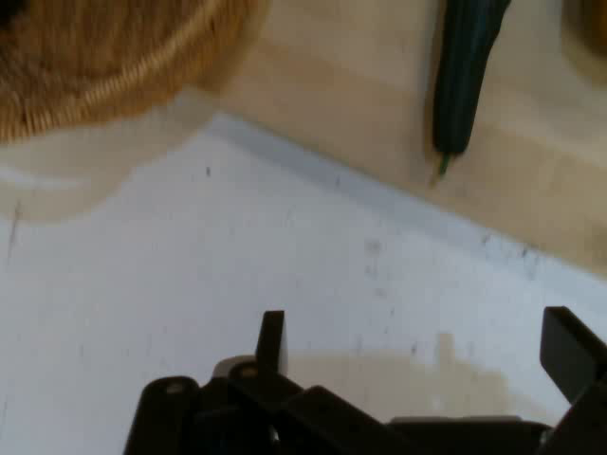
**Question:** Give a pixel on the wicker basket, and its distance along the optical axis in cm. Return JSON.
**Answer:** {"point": [105, 58], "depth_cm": 36.2}

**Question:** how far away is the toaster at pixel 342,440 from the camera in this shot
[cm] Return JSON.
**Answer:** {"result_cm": null}

